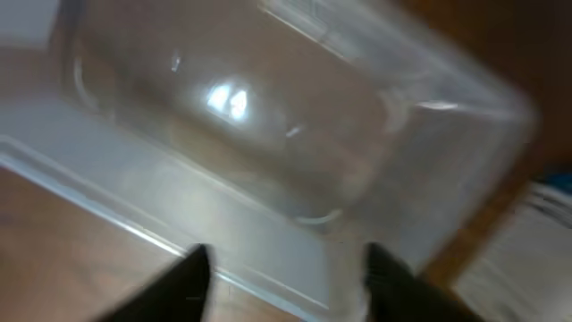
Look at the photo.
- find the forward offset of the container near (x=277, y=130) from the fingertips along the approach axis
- 18.5 centimeters
